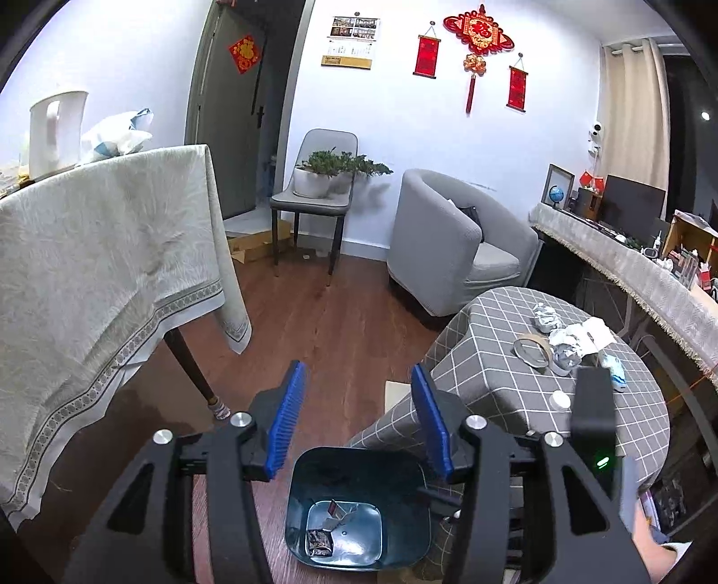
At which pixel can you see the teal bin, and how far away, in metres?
(359, 512), 0.526 metres

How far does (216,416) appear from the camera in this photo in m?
0.687

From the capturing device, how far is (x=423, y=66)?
48.05 inches

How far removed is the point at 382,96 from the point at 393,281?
1.166m

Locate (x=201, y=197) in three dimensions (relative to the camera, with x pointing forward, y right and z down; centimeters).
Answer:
(36.9, -24.7, -15.9)

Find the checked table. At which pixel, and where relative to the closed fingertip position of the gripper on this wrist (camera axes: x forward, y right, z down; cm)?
(507, 382), offset (15.5, 18.2, 6.7)

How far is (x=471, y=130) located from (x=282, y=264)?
1.461 meters

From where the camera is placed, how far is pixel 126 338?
0.882 ft

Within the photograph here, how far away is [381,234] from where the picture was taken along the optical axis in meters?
1.811

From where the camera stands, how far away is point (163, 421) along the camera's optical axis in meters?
0.627

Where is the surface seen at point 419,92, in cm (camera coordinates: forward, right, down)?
(131.7, 38.4, -125.7)

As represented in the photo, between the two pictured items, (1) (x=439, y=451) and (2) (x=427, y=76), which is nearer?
(1) (x=439, y=451)

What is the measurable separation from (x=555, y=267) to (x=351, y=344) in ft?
4.772

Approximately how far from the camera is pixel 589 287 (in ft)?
4.558

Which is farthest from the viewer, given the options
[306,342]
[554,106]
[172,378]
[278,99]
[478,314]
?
[278,99]

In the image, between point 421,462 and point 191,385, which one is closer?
point 421,462

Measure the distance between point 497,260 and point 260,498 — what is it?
134.5 centimetres

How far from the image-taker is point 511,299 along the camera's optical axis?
1.598ft

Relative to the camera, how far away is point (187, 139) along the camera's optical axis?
1.559 m
